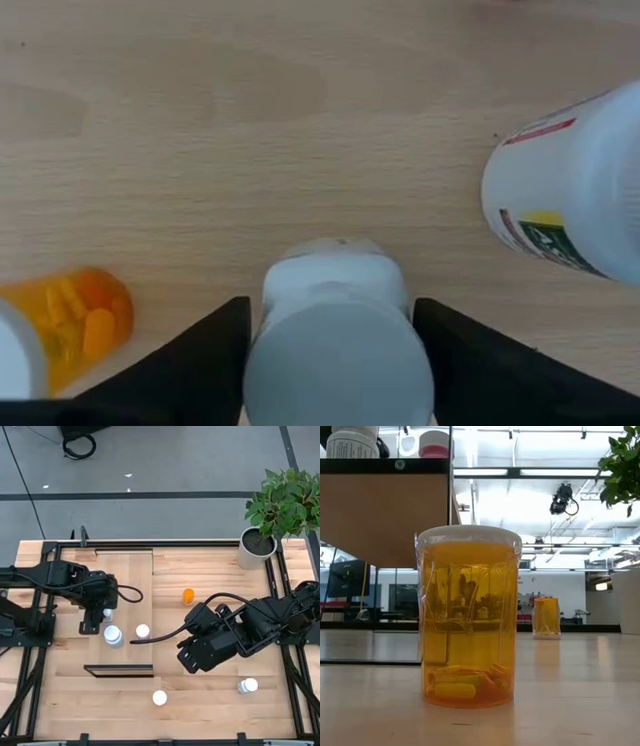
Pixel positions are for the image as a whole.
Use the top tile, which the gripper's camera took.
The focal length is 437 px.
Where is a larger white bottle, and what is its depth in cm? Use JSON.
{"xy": [620, 182], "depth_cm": 8.7}
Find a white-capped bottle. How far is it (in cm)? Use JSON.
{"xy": [335, 363], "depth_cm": 8.5}
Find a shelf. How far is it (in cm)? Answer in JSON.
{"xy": [270, 121], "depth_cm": 16.7}
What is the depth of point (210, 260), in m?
0.17
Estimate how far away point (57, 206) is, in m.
0.18
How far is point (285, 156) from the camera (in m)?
0.17
